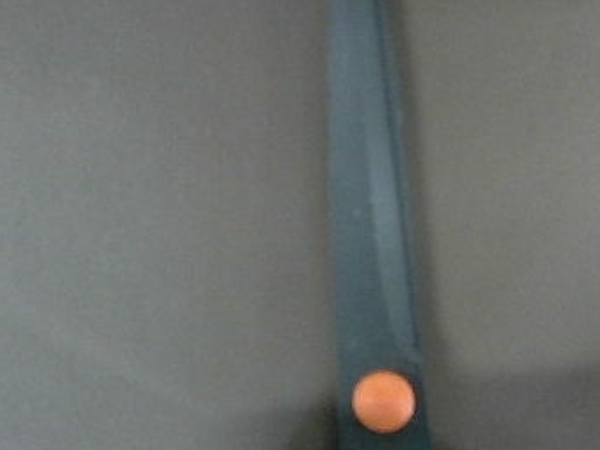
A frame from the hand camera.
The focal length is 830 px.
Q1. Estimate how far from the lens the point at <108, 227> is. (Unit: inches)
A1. 5.9

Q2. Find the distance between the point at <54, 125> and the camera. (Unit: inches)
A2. 5.9

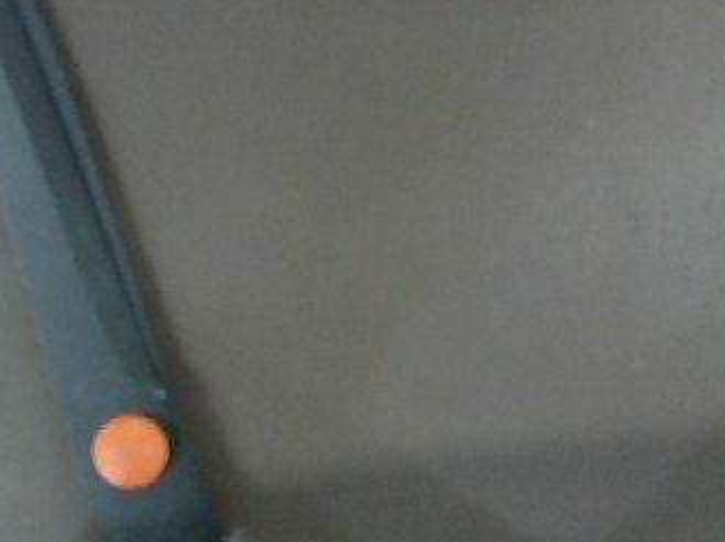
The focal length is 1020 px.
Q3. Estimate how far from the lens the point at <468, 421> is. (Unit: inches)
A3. 5.9

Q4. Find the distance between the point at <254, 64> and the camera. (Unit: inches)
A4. 5.7

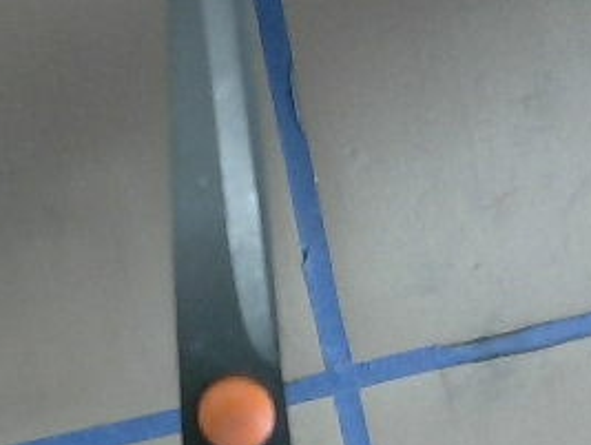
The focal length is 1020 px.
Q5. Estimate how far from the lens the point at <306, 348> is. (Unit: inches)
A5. 15.2

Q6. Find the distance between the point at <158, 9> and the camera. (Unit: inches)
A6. 14.2

